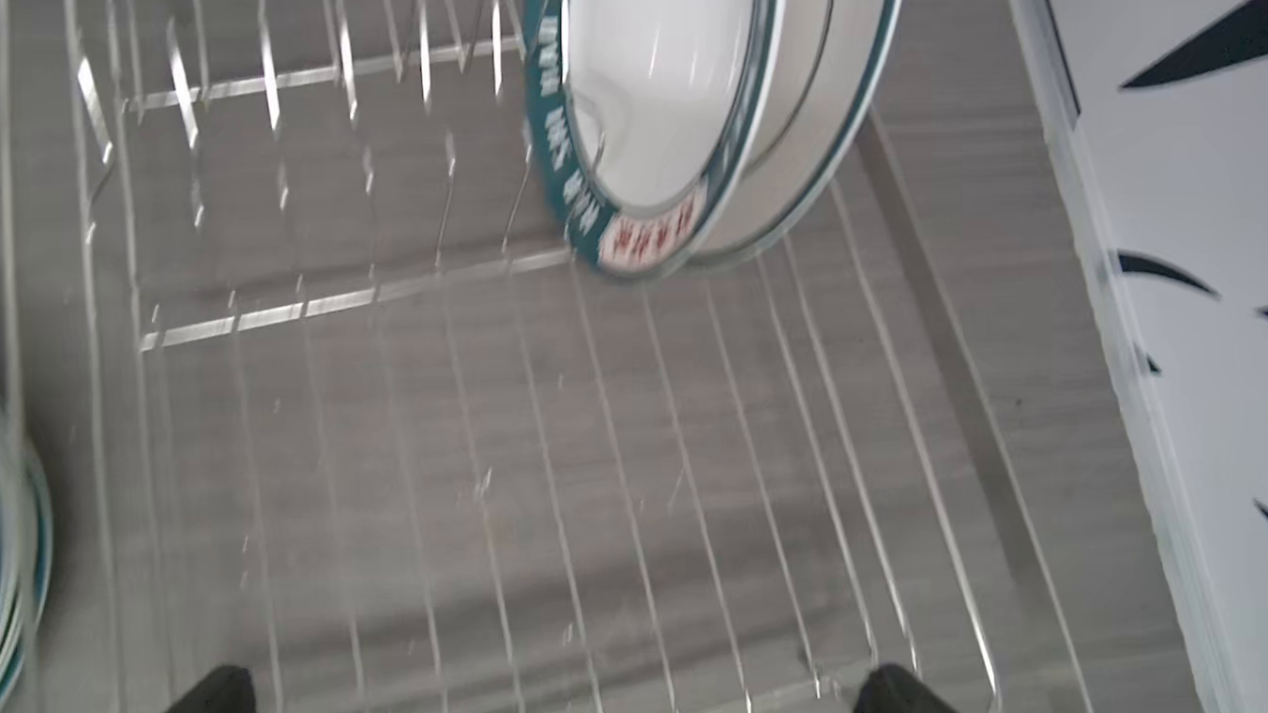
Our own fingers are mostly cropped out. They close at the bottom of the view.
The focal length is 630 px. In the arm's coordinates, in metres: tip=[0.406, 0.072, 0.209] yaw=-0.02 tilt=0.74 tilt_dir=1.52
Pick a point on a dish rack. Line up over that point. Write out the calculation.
Dish rack: at (555, 523)
Where the gripper would land: (544, 582)
Gap right in the image: about 0.005 m
Gap up in the image: about 0.023 m
Image right, in the arm's axes = (cos(yaw), sin(yaw)) = (cos(-0.02), sin(-0.02)) = (1.000, -0.020)
Image up, in the arm's axes = (-sin(yaw), cos(yaw)) = (0.020, 1.000)
Move = gap right * image right + gap up * image up = 0.005 * (1.000, -0.020) + 0.023 * (0.020, 1.000) = (0.005, 0.023) m
Goal = tip + move = (0.406, 0.072) + (0.005, 0.023) = (0.411, 0.095) m
Length of the move = sqrt(0.005^2 + 0.023^2) = 0.024 m
Already lined up (within 0.02 m)? 0.024 >= 0.02, so no
